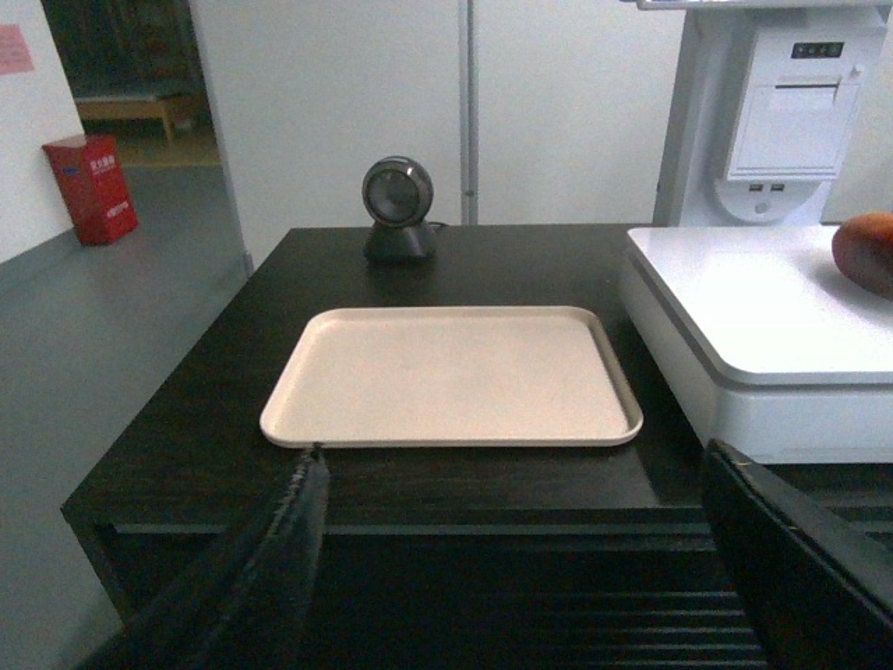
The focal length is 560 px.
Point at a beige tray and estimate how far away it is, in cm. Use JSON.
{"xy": [413, 376], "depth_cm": 51.0}
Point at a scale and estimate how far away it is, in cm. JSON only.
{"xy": [786, 394], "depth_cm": 35.5}
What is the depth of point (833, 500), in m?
0.368
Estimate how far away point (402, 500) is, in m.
0.382
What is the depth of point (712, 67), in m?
0.584
